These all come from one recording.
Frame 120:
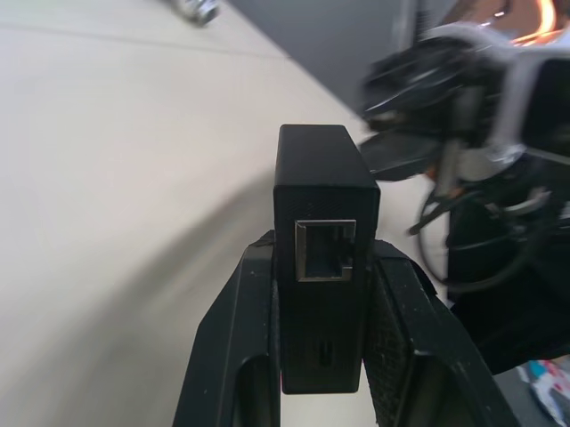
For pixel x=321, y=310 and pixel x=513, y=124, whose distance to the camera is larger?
pixel x=513, y=124

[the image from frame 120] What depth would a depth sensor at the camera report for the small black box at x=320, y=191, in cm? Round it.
7

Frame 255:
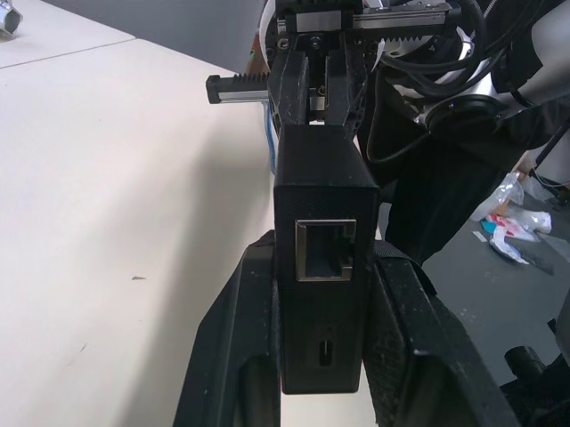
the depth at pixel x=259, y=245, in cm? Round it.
8

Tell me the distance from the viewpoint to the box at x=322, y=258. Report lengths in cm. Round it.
7

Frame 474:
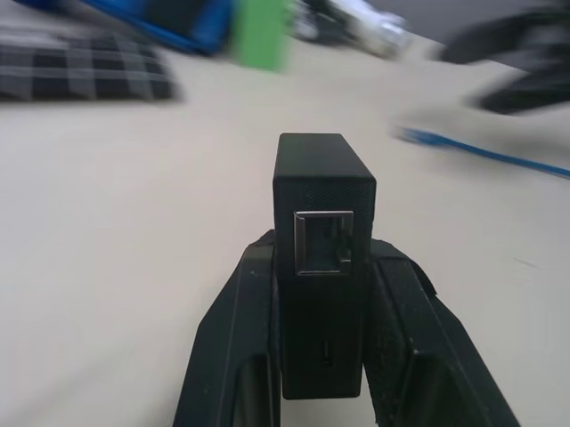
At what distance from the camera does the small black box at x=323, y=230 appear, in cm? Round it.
7

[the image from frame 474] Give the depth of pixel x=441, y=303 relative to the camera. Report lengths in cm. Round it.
7

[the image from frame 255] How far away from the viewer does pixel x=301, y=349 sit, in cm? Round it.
8

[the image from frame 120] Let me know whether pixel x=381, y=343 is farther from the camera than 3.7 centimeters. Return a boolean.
true

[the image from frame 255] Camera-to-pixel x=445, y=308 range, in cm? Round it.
6

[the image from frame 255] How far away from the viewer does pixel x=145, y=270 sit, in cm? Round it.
18

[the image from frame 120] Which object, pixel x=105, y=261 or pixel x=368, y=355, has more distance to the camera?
pixel x=105, y=261

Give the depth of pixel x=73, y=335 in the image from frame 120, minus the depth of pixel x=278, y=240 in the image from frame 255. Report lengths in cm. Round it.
6

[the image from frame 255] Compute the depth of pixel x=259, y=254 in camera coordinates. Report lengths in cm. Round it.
7

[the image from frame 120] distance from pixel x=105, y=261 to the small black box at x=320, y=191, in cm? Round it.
12

